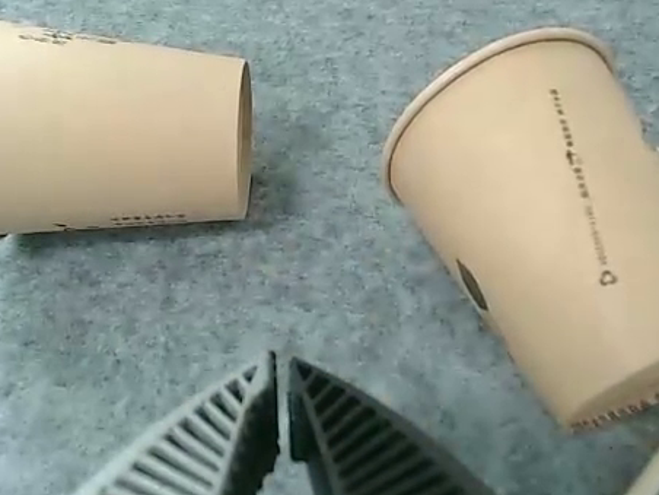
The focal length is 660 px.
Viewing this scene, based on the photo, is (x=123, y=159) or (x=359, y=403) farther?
(x=123, y=159)

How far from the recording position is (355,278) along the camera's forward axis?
0.21 m

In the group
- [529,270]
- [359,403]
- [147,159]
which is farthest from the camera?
[147,159]

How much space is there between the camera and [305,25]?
0.29 m

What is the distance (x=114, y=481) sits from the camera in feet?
0.30

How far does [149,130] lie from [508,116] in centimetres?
10.0

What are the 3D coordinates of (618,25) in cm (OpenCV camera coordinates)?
(12.4, -9.5, 28.2)

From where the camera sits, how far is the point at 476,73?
0.17 metres

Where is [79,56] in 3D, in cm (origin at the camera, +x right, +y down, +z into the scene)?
(-7.2, -5.5, 19.3)

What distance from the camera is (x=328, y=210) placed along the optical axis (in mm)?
232

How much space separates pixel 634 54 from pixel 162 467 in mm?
257

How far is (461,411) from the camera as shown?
186mm

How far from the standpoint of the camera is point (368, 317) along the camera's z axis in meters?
0.21

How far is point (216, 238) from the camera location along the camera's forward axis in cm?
22.9

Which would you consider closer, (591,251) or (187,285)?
(591,251)

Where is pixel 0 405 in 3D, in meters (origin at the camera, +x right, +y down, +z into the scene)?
(-0.100, 0.048, 0.203)

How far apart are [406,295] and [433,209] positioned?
0.149 feet

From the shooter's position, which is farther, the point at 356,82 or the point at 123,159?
the point at 356,82

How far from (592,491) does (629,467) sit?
12 mm

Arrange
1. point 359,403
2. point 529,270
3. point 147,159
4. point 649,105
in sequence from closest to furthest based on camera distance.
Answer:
point 359,403, point 529,270, point 147,159, point 649,105

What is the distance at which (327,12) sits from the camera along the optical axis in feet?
0.98

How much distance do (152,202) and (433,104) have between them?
3.53 inches

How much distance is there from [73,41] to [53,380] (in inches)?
4.03
